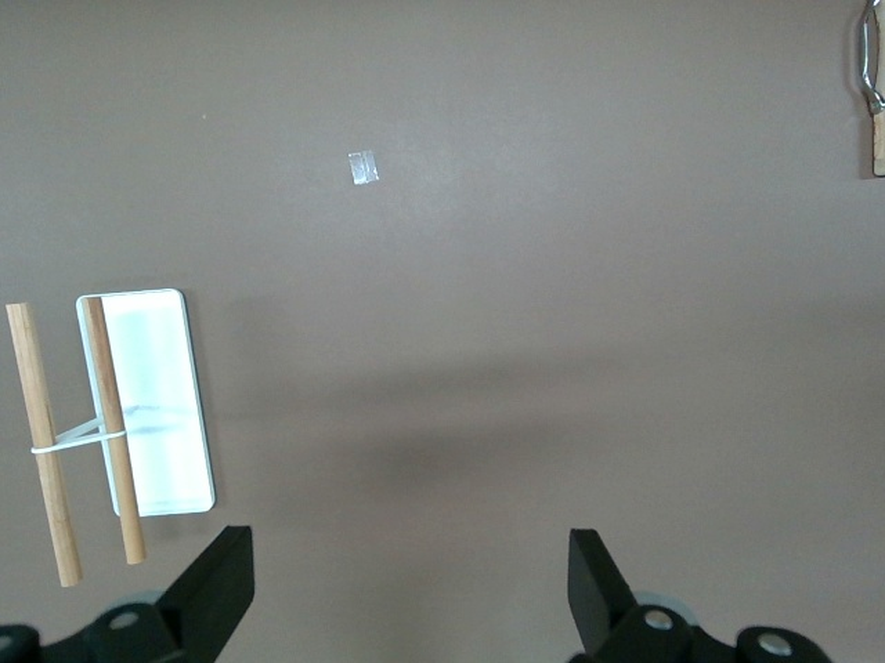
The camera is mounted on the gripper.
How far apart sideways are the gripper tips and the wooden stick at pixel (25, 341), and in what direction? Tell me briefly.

Probably 31.9 cm to the left.

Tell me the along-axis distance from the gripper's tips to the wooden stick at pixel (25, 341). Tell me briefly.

That'd be 25.3 cm.

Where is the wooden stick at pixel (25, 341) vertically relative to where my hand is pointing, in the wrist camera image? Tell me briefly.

About 3.7 cm up.

